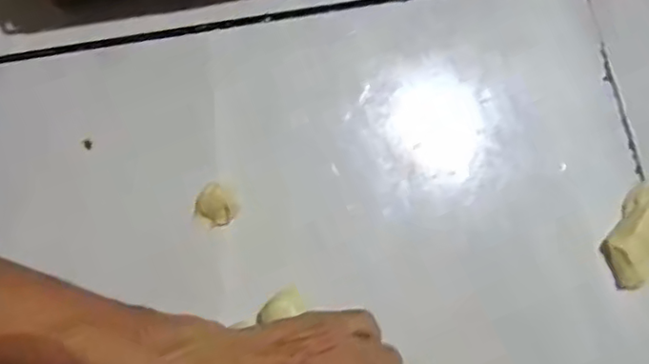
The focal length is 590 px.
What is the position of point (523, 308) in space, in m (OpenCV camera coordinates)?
(0.256, 0.163, 0.785)

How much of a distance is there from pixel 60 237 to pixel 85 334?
13.5 centimetres

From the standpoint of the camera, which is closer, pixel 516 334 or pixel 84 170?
pixel 84 170

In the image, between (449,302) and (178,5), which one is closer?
(178,5)

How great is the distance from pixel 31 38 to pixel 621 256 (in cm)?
43.7

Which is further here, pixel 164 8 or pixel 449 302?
pixel 449 302

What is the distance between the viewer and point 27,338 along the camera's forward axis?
293 mm

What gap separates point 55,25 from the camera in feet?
1.371

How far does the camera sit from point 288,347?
327 millimetres

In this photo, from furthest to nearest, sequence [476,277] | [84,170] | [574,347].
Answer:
[476,277] > [574,347] > [84,170]

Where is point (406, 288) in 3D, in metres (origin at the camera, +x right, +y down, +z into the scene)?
(0.115, 0.150, 0.852)

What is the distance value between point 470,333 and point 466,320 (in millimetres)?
17

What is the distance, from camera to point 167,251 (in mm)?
442

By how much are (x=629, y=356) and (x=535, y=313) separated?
11.5 centimetres

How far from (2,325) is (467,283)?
0.648 metres

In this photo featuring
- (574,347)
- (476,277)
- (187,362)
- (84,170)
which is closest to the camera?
(187,362)

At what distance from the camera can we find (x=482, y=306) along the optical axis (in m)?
0.810

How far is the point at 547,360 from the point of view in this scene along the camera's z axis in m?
0.743

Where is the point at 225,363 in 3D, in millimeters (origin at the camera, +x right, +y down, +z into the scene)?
(-52, 95, 312)

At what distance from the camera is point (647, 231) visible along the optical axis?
410 millimetres

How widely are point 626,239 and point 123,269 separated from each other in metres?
0.351

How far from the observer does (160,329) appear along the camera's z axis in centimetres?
31.4

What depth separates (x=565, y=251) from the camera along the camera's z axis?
0.775 m
